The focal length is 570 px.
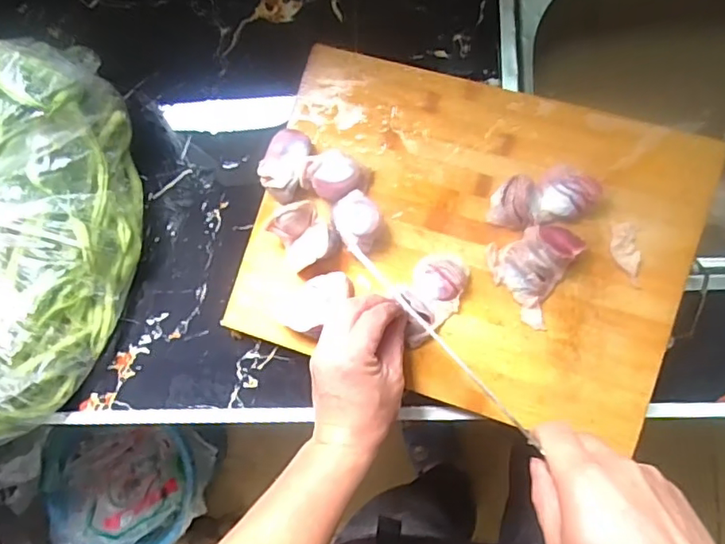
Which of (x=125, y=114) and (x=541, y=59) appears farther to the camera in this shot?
(x=541, y=59)

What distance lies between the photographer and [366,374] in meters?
0.424

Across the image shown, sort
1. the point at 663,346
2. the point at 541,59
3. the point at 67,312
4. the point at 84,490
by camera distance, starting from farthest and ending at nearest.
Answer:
the point at 84,490, the point at 541,59, the point at 67,312, the point at 663,346

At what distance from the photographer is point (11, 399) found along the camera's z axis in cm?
50.2

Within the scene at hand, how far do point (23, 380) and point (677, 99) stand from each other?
728 millimetres

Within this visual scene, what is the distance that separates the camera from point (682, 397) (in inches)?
19.15

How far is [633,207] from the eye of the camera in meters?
0.475

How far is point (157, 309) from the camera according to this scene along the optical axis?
558mm

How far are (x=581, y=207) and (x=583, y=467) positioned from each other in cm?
22.8

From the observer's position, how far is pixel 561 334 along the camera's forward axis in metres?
0.482

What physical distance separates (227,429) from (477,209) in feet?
3.110

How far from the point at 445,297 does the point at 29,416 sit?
390 millimetres

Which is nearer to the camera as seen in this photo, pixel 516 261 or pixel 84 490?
pixel 516 261

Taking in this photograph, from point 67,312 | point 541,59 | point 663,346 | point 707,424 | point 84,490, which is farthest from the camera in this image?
point 707,424

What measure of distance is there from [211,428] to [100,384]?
0.703 metres

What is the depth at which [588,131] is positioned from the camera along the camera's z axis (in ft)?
1.573

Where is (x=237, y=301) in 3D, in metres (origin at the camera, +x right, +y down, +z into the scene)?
(-0.114, 0.027, 0.520)

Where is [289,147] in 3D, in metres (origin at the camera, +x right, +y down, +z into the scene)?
(-0.062, -0.106, 0.488)

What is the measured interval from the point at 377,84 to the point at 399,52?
0.043m

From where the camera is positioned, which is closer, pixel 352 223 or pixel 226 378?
pixel 352 223

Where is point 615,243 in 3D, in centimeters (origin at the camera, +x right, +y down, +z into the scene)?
(21.0, -2.3, 47.4)

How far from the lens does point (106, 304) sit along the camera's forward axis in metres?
0.526

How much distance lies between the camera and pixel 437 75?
0.499 metres
